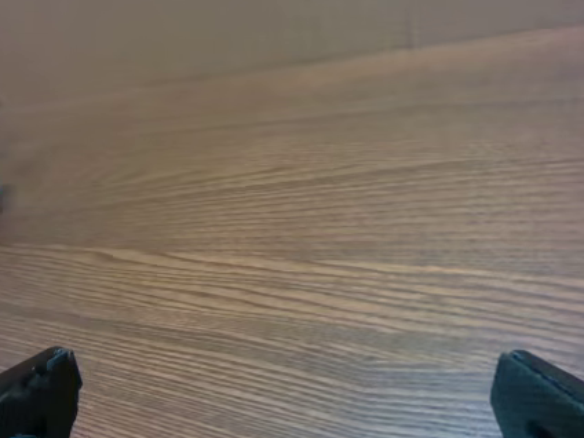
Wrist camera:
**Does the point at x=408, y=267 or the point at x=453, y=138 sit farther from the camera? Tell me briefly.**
The point at x=453, y=138 is deeper.

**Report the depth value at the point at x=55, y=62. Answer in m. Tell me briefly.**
0.776 m, roughly.

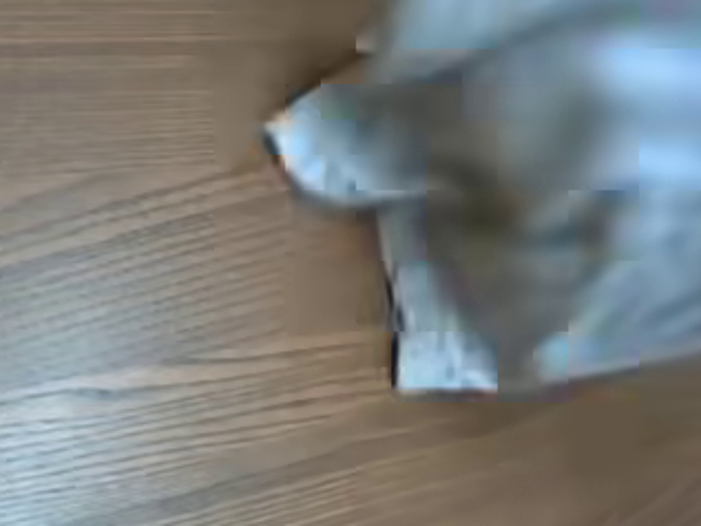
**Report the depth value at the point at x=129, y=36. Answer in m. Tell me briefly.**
0.463 m, roughly.

